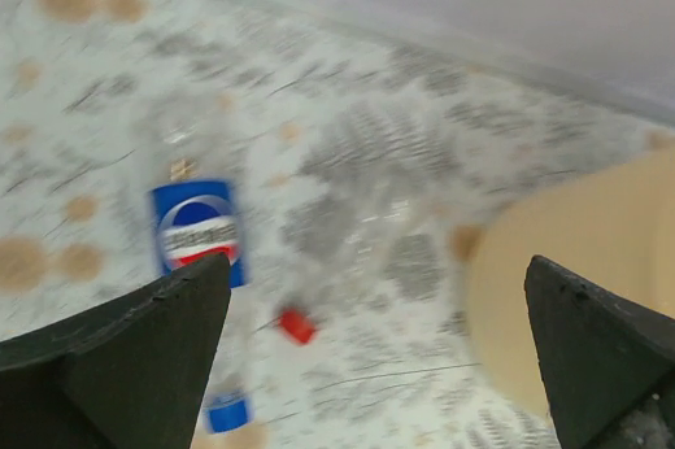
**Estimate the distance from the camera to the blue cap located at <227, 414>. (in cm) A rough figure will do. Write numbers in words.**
Thirty-three centimetres.

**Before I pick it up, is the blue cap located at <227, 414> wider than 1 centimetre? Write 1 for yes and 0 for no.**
1

